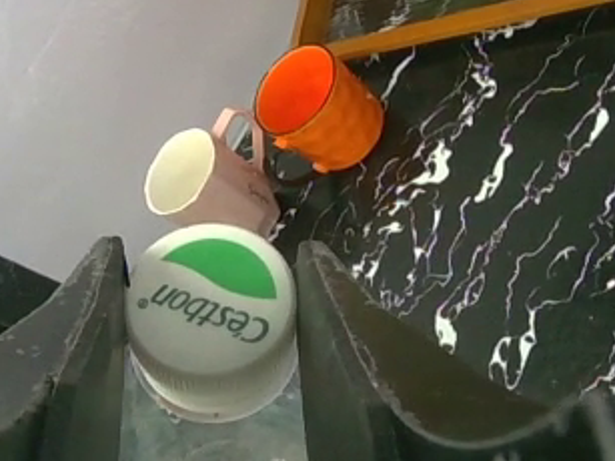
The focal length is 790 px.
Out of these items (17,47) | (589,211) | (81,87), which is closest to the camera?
(589,211)

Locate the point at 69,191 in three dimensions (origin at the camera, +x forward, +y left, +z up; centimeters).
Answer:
(78.3, 24.4, 4.0)

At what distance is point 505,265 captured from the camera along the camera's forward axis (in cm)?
59.6

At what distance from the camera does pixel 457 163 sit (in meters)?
0.653

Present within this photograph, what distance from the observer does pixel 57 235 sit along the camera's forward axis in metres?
0.793

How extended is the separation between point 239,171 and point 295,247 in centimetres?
8.9

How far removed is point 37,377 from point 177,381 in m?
0.051

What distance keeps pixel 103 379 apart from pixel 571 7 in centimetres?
61.1

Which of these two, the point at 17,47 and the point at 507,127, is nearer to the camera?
the point at 507,127

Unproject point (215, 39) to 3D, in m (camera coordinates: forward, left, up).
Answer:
(0.828, 0.100, 0.206)

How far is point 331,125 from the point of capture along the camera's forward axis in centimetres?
66.2

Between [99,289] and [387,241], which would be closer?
[99,289]

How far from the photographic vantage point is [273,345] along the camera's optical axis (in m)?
0.134

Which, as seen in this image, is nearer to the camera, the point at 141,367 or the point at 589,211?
the point at 141,367

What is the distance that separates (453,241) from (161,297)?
51.5cm

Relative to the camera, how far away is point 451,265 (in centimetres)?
62.2

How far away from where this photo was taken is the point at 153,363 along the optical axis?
0.131 m

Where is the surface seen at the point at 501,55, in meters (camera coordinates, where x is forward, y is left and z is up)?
(0.666, -0.162, 0.148)

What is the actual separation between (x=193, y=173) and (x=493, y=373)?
30.1 cm

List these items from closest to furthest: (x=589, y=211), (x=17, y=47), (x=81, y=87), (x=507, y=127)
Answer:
(x=589, y=211)
(x=507, y=127)
(x=17, y=47)
(x=81, y=87)

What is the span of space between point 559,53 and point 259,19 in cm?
35.0

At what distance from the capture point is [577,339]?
546 mm

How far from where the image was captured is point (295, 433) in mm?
178
